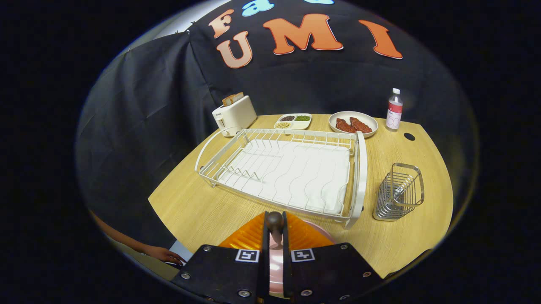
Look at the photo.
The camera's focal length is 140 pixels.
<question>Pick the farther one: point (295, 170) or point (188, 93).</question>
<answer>point (188, 93)</answer>
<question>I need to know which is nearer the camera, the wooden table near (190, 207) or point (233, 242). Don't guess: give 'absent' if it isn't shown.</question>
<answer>point (233, 242)</answer>
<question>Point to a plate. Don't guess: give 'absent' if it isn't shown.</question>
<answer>(353, 124)</answer>
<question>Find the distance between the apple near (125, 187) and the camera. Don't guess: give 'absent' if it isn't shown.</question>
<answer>absent</answer>
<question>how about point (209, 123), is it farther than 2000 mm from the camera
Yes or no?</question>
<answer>no</answer>
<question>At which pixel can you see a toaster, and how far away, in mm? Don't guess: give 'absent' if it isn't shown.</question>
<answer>(233, 115), 547 mm</answer>
